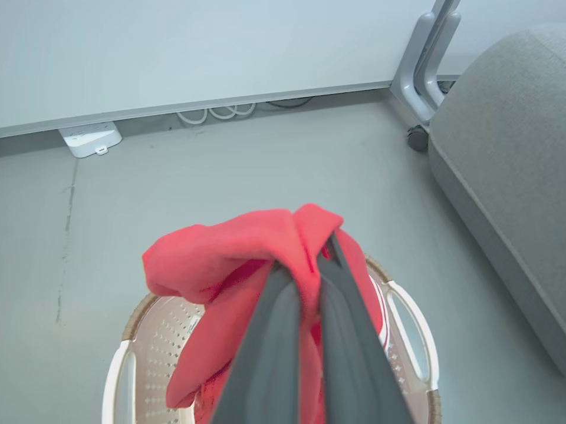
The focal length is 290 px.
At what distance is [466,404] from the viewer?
1.298 ft

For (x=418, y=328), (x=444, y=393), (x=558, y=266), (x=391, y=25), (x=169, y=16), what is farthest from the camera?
(x=391, y=25)

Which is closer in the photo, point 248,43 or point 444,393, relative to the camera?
point 444,393

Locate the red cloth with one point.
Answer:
(234,247)

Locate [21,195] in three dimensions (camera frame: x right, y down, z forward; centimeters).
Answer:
(-46.4, -3.0, 54.5)

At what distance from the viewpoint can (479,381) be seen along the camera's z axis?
1.352 ft

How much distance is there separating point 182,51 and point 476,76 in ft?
1.604

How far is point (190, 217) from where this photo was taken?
53.9 centimetres

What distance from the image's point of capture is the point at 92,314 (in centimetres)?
44.7

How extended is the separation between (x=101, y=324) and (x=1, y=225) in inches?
10.27

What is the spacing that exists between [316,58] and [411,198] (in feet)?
1.168

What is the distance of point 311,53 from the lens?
0.566 metres

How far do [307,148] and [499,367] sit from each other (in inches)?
21.40

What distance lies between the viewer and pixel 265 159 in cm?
62.5

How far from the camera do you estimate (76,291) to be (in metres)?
0.463

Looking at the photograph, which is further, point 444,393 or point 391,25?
point 391,25

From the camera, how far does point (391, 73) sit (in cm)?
66.8

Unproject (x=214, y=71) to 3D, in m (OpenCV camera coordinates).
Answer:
(-0.128, -0.264, 0.546)
